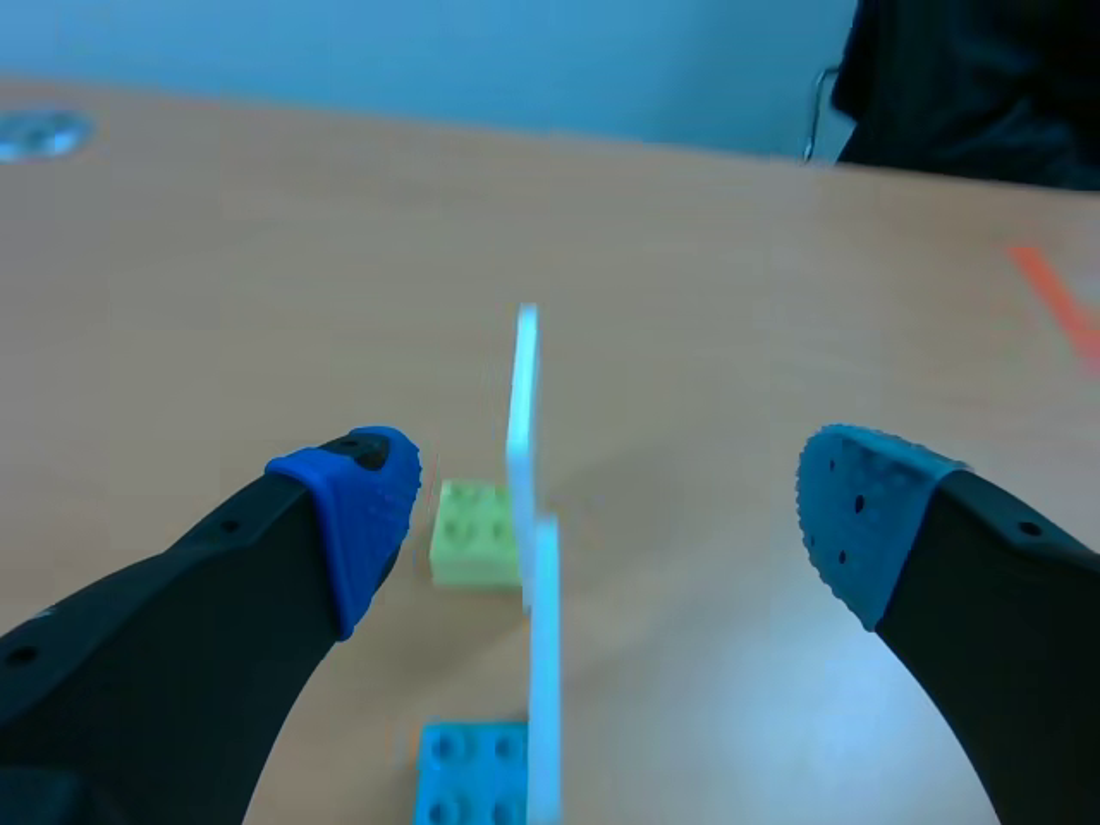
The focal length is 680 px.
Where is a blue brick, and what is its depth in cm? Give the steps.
Pixel: (468, 776)
Opposite edges: (418, 773), (526, 773)
Size in the image = 526 - 418 = 108 px
Real size ≈ 2.9 cm
Depth = focal length × real size / size in the image = 680 × 2.9 / 108 = 18.3 cm
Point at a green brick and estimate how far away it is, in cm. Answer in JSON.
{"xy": [470, 531], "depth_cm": 23.2}
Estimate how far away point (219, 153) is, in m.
0.476
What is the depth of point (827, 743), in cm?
21.5
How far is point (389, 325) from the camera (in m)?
0.351
